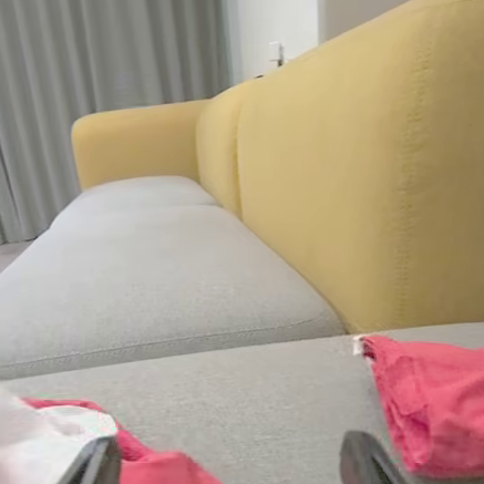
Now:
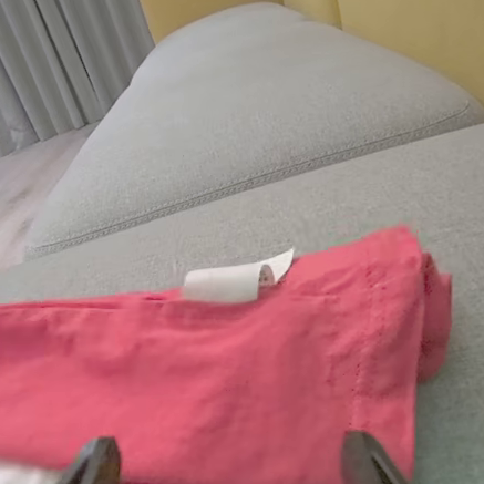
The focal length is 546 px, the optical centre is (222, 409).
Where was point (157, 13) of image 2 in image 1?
[86, 167]
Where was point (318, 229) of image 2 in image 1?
[175, 418]
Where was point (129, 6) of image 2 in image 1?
[62, 152]
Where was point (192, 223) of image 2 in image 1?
[75, 390]
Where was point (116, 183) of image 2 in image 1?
[19, 327]
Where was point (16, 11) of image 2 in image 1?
out of view
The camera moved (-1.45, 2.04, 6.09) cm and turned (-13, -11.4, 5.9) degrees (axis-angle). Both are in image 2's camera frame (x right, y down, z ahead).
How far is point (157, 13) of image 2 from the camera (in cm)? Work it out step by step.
Same point in image 1: (86, 167)
Lens distortion: too large to triangulate
Depth ~ 237.6 cm
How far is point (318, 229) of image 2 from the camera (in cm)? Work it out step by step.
Same point in image 1: (175, 418)
Lens distortion: small
With the camera's turn undone = (175, 418) rotated by (13, 11.4, -5.9) degrees = (279, 291)
Shift in y = 291 - 229 = 62 px
Pixels from centre = 291 - 409 = -118 px
Depth = (focal length * move down - pixels from centre * move ahead) / shift = (546 * 2.04 - (-118) * 6.09) / 62 = (1113.84 - (-718.62)) / 62 = 1832.46 / 62 = 29.6 cm
